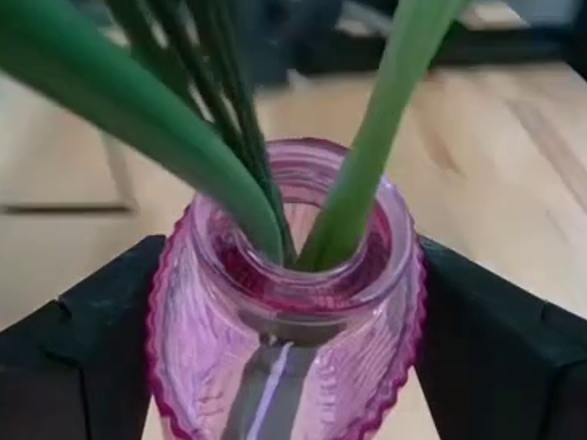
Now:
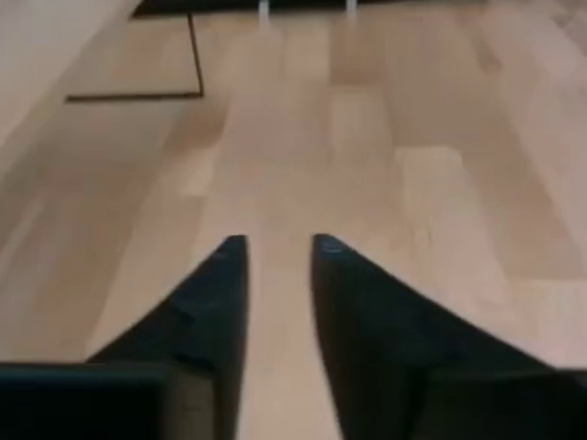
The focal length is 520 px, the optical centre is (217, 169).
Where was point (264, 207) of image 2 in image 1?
hidden
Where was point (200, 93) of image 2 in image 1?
[125, 204]
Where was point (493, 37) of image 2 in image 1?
[447, 125]
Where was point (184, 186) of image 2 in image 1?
hidden
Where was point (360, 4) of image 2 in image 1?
[305, 76]
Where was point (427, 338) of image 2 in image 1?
on the gripper
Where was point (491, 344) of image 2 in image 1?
on the gripper
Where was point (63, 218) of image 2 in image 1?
out of view
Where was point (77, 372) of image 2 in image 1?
on the gripper
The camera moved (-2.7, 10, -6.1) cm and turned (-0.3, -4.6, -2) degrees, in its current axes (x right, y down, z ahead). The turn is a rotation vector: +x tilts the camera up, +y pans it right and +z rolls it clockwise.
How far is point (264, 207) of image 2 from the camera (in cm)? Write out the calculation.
Match in image 1: hidden, so can't triangulate
Depth by eye ≈ 37.1 cm
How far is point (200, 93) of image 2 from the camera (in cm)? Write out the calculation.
Match in image 1: (125, 204)
Lens distortion: small
With the camera's turn undone = (125, 204) rotated by (0.3, 4.6, 2) degrees = (166, 198)
Shift in y = 198 - 93 = 105 px
Pixels from centre = 198 - 169 = 29 px
Depth = (focal length * move down - pixels from centre * move ahead) / shift = (520 * 10 - 29 * (-6.1)) / 105 = (5200 - (-176.9)) / 105 = 5376.9 / 105 = 51.2 cm
